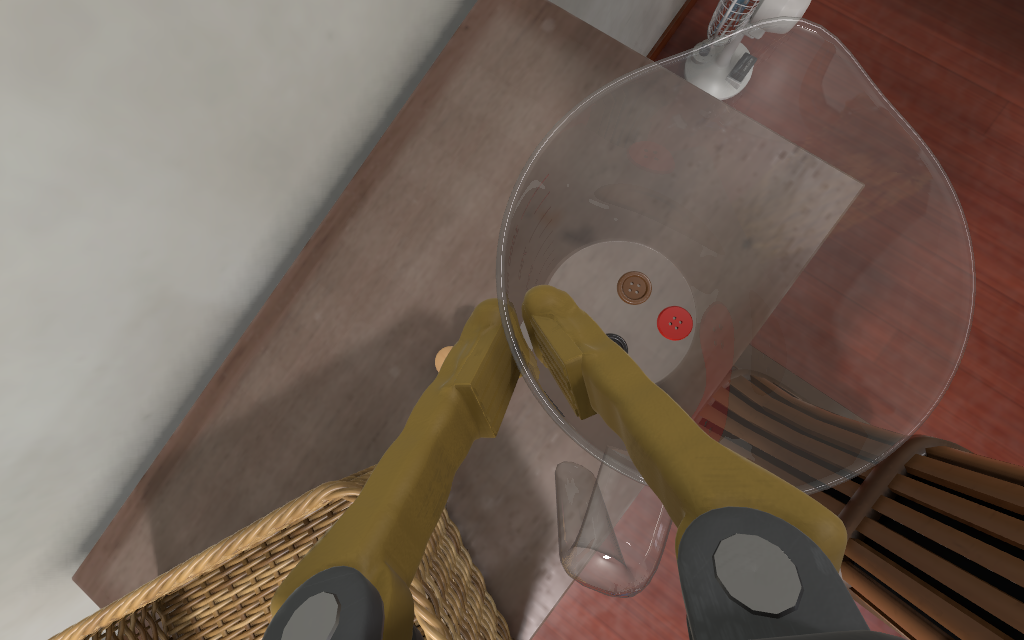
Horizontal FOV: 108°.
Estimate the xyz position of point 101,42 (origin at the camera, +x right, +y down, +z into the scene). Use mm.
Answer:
(-221, -149, 202)

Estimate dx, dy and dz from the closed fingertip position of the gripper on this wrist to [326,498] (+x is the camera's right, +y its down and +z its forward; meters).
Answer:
(-0.128, 0.117, 0.113)

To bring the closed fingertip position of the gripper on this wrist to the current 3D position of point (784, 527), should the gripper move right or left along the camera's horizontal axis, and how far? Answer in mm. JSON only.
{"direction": "right", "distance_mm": 31}

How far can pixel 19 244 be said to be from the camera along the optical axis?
8.78 inches

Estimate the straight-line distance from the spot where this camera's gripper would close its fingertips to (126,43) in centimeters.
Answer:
28.0

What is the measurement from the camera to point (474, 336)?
118 mm

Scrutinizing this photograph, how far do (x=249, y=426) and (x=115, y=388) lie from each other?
110 millimetres

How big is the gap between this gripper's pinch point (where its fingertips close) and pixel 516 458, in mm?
261

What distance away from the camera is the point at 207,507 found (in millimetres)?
394

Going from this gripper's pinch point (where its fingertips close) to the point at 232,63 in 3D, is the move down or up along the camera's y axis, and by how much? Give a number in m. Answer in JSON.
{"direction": "up", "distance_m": 0.178}

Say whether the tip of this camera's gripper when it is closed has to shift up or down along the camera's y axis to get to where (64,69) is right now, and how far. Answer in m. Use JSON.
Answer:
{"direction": "up", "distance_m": 0.133}

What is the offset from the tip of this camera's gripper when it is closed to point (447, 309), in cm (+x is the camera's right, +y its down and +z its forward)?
(-7.0, -1.2, 24.2)

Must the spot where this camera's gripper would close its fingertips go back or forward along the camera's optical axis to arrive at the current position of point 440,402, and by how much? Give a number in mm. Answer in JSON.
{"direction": "back", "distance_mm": 38}

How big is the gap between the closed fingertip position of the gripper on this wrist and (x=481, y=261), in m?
0.250

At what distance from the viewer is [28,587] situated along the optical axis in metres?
0.388

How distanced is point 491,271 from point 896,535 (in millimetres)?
614

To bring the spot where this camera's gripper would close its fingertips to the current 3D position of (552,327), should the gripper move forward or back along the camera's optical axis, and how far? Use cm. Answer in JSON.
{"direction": "back", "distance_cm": 2.7}

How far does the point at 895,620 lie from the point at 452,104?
777 millimetres

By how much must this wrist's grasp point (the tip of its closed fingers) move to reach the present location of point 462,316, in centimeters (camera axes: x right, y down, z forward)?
(-5.4, -0.5, 23.9)

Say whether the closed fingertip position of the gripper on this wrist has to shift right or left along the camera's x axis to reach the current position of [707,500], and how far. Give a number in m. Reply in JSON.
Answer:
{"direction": "right", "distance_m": 0.025}
